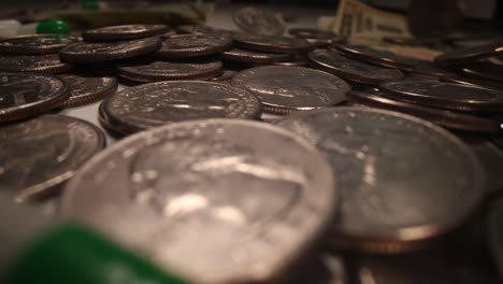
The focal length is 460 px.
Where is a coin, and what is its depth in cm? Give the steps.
Location: (392, 176)
Endpoints: (283, 118), (465, 217)
Size in the image = sqrt((465 - 283)^2 + (217 - 118)^2) = 207 px
Physical size: about 2.4 cm
Depth = focal length * physical size / size in the image = 460 * 2.4 / 207 = 5.3 cm
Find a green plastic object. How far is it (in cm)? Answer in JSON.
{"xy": [53, 27], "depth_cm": 12.0}
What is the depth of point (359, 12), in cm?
16.1
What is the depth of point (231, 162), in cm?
5.2
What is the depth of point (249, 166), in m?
0.052
